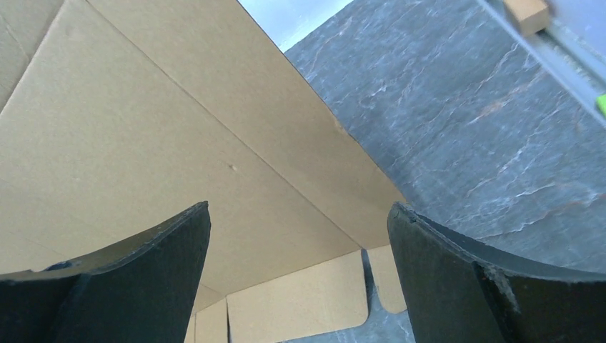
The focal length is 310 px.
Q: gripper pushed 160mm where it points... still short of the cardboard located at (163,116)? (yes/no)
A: no
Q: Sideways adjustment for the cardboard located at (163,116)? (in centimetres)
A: The sideways correction needed to align the end effector with the cardboard located at (163,116) is 8.3cm left.
